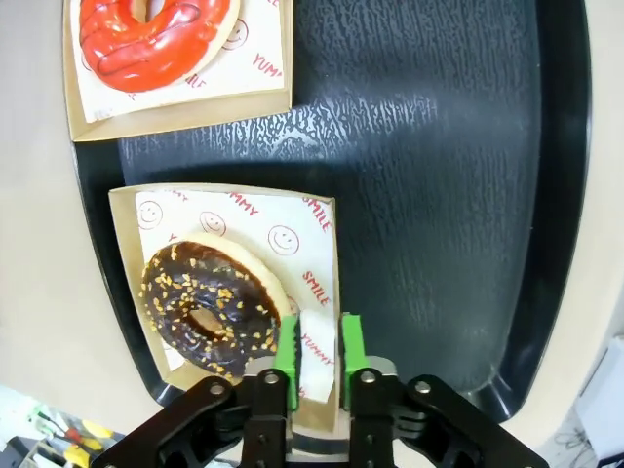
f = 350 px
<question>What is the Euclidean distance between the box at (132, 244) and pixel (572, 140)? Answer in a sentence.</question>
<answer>The distance separating the box at (132, 244) and pixel (572, 140) is roughly 250 mm.</answer>
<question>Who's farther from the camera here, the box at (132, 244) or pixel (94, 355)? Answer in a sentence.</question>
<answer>Of the pair the box at (132, 244) and pixel (94, 355), the one farther out is pixel (94, 355).</answer>
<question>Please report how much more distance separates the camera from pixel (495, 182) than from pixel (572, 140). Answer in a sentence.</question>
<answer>The additional distance from the camera to pixel (495, 182), beyond pixel (572, 140), is 32 mm.</answer>
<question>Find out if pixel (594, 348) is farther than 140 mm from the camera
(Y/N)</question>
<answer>Y</answer>
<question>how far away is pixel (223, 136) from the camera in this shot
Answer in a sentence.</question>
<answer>As far as I can tell, pixel (223, 136) is 184 mm from the camera.</answer>
